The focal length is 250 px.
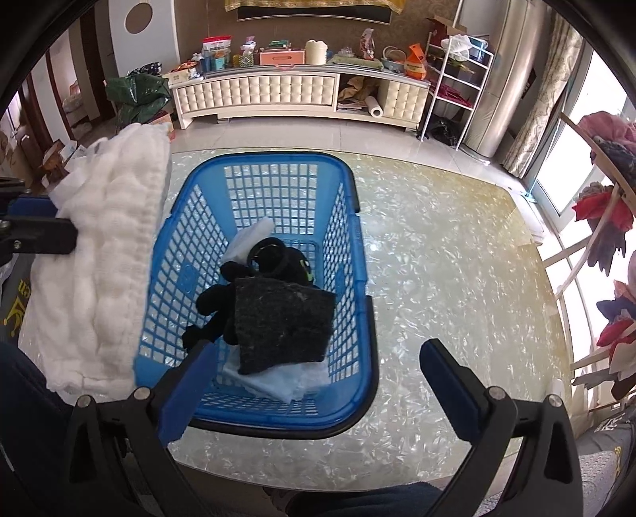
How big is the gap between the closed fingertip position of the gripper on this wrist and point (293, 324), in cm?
8.2

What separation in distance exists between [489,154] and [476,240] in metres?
1.601

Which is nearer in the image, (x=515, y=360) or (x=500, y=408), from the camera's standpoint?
(x=500, y=408)

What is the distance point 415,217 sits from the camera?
1.276ft

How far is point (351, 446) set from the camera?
0.692 feet

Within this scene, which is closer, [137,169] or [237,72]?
[137,169]

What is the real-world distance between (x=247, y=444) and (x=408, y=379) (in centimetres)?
19.8

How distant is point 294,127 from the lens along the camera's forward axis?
134.5cm

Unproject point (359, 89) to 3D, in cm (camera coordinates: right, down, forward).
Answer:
(27.7, -126.2, 134.2)

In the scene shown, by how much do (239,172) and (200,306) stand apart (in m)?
0.157

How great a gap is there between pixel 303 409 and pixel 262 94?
165.5 cm

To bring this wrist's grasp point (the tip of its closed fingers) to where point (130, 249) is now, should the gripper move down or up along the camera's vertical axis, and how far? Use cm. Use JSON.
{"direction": "up", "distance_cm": 4.6}

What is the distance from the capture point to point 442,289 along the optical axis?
0.319 m

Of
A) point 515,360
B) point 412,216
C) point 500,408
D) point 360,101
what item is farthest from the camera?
point 360,101

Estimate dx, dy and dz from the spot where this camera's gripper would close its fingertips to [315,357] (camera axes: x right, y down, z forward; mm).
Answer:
(-6, 44, 88)

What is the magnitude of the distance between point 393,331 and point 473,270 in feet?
0.603

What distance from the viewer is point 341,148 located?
1.244 m

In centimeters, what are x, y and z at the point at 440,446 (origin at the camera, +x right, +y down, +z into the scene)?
(14.3, 20.8, 20.7)

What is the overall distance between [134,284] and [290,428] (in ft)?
0.361

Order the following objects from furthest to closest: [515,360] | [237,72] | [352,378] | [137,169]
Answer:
1. [237,72]
2. [515,360]
3. [352,378]
4. [137,169]

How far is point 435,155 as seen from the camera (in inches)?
51.97

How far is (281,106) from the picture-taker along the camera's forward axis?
1.294m

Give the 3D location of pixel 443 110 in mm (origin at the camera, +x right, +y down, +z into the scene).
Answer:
(962, -1247, 1413)

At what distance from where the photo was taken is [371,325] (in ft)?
0.505

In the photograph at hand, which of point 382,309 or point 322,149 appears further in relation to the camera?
point 322,149

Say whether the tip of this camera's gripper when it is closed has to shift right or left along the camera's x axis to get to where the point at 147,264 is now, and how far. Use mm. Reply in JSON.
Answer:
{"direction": "left", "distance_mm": 80}

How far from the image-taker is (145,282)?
3.53 inches
